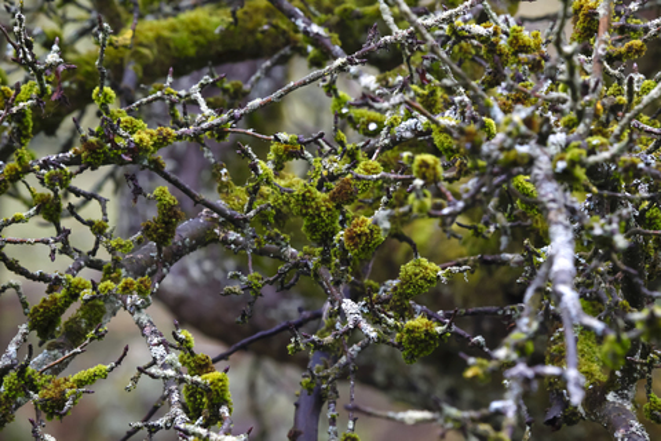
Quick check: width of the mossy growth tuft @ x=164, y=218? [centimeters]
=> 3 centimeters
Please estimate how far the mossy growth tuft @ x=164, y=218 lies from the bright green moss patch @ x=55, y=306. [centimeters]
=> 12 centimeters
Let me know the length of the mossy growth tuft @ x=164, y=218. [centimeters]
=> 5 centimeters
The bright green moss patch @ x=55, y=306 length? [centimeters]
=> 6 centimeters
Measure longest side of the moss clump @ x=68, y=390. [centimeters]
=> 6 centimeters
